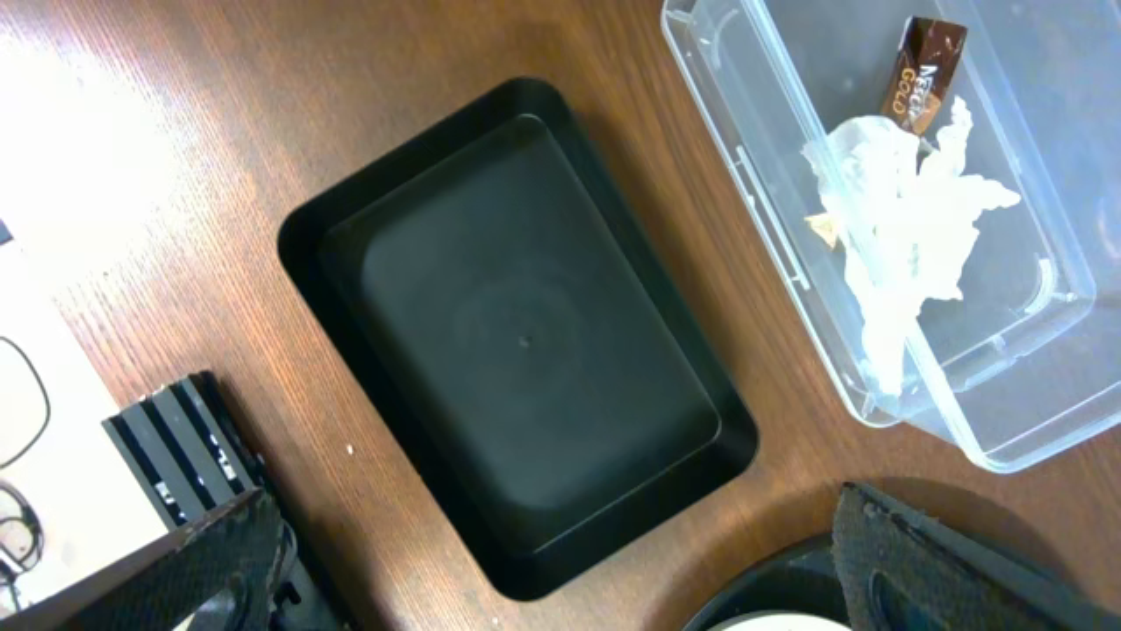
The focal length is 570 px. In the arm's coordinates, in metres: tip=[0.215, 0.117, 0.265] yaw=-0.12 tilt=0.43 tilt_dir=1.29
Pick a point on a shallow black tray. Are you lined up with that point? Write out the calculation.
Shallow black tray: at (473, 265)
Where the gripper would land: (528, 355)
Gap right in the image ≈ -0.035 m
Gap up in the image ≈ 0.057 m
Image right, in the arm's axes = (cos(yaw), sin(yaw)) = (cos(-0.12), sin(-0.12)) = (0.993, -0.120)
Image up, in the arm's axes = (-sin(yaw), cos(yaw)) = (0.120, 0.993)
Move = gap right × image right + gap up × image up = -0.035 × (0.993, -0.120) + 0.057 × (0.120, 0.993) = (-0.028, 0.061) m
Goal = tip + move = (0.215, 0.117) + (-0.028, 0.061) = (0.187, 0.178) m
Distance to move = √((-0.028)² + 0.061²) = 0.067 m
Lined up (within 0.02 m)? 0.067 ≥ 0.02, so no
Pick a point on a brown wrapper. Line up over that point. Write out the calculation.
Brown wrapper: at (932, 44)
Where the gripper would land: (528, 355)
Gap right in the image ≈ 0.252 m
Gap up in the image ≈ 0.199 m
Image right, in the arm's axes = (cos(yaw), sin(yaw)) = (cos(-0.12), sin(-0.12)) = (0.993, -0.120)
Image up, in the arm's axes = (-sin(yaw), cos(yaw)) = (0.120, 0.993)
Move = gap right × image right + gap up × image up = 0.252 × (0.993, -0.120) + 0.199 × (0.120, 0.993) = (0.274, 0.167) m
Goal = tip + move = (0.215, 0.117) + (0.274, 0.167) = (0.489, 0.284) m
Distance to move = √(0.274² + 0.167²) = 0.321 m
Lined up before moving (within 0.02 m)? 0.321 ≥ 0.02, so no
